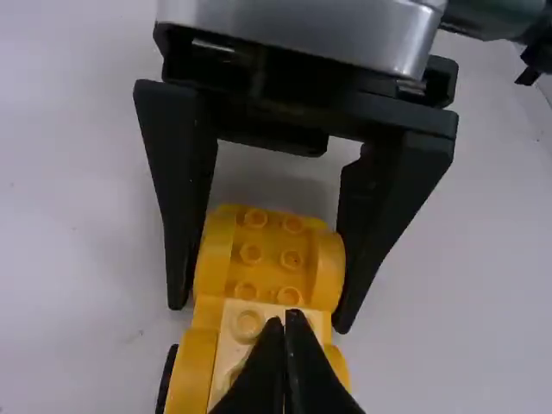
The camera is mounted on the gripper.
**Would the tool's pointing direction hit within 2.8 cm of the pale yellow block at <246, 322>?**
Yes.

